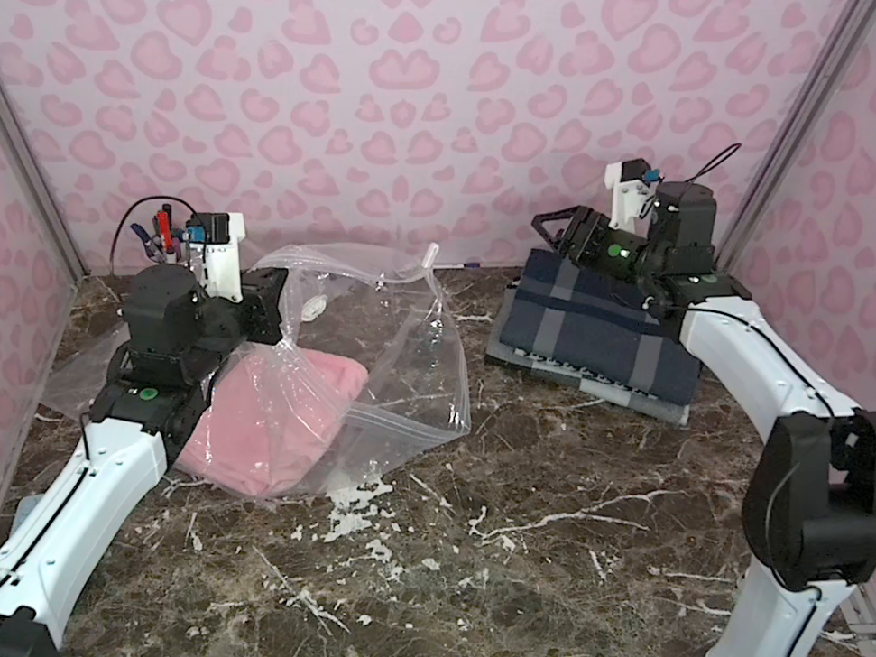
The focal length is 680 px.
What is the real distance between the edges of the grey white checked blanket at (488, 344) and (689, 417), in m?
0.32
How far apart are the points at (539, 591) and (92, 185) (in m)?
0.93
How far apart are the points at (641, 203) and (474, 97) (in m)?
0.33
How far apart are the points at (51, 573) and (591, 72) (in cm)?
93.3
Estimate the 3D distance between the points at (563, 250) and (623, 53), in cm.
35.6
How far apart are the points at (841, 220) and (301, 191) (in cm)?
82.1
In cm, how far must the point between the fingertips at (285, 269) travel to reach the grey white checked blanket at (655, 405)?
60.9
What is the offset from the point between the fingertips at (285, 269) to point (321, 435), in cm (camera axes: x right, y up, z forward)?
4.5, -18.5, -4.8
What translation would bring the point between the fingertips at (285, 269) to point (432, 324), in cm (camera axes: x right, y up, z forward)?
18.2, -6.4, 11.5
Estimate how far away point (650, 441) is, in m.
1.01
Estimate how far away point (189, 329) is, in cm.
61.2
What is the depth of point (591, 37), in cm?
95.8
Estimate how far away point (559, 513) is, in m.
0.94
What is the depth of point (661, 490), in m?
0.96
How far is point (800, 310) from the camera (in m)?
1.07
